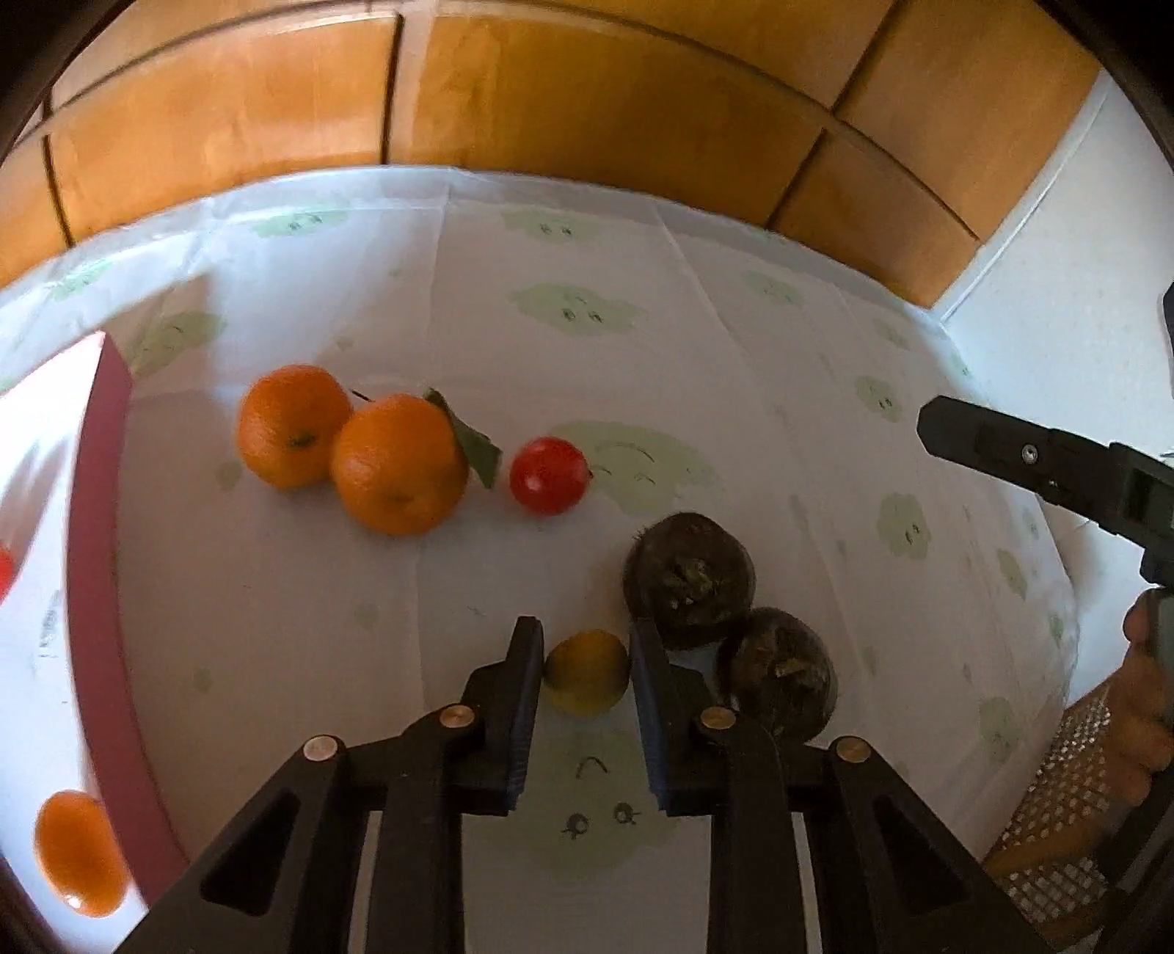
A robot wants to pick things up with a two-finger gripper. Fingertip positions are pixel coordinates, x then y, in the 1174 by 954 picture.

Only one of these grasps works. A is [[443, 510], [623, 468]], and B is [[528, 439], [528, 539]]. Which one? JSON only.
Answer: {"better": "B", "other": "blocked"}

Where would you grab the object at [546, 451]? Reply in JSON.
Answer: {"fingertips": [[536, 411], [545, 582]]}

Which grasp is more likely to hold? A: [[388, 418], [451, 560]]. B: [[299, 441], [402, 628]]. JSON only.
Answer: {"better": "A", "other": "slips"}

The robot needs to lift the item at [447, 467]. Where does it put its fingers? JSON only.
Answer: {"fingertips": [[300, 446], [510, 563]]}

